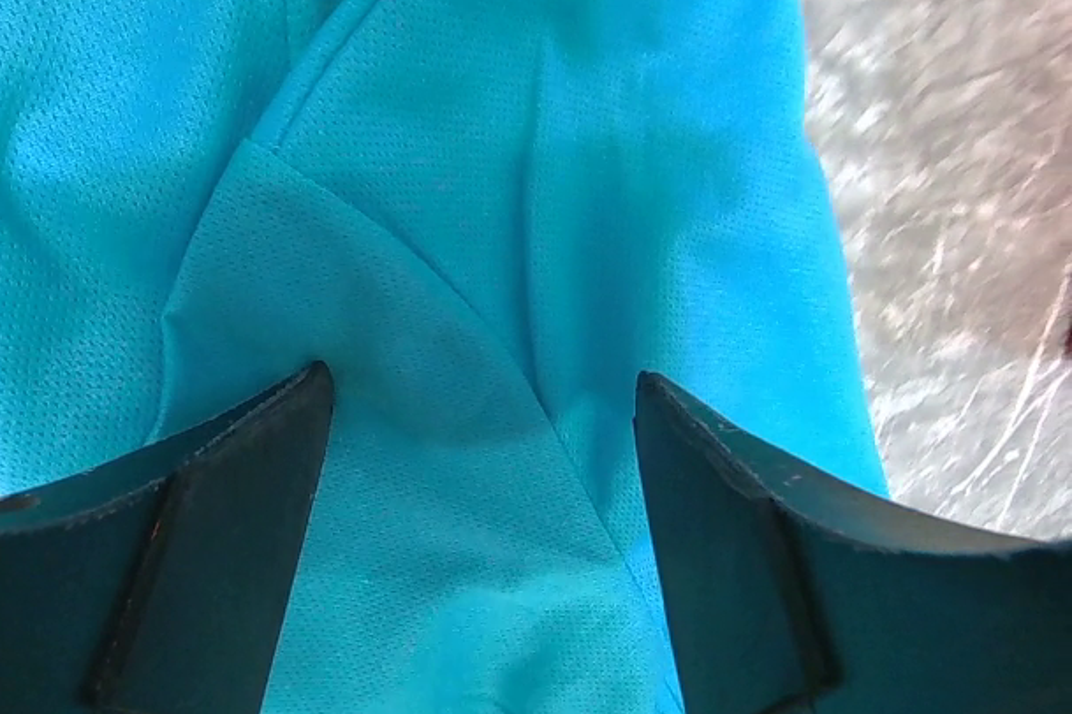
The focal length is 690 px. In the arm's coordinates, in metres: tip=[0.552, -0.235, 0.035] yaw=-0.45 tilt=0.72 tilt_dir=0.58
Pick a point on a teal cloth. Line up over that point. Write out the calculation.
Teal cloth: pixel (456, 139)
Spot straight below the gripper: (464, 369)
Error right in the picture: about 0.000 m
Error up in the picture: about 0.051 m
Picture right, in the arm's axes = (cos(yaw), sin(yaw)) = (cos(-0.45), sin(-0.45)) = (0.900, -0.435)
Picture up, in the arm's axes = (-sin(yaw), cos(yaw)) = (0.435, 0.900)
Move = error right * picture right + error up * picture up = 0.000 * (0.900, -0.435) + 0.051 * (0.435, 0.900) = (0.022, 0.046) m
Target = tip + move = (0.552, -0.235) + (0.022, 0.046) = (0.574, -0.189) m
Length of the move = sqrt(0.022^2 + 0.046^2) = 0.051 m
Lined up already (within 0.02 m)? 0.051 >= 0.02, so no
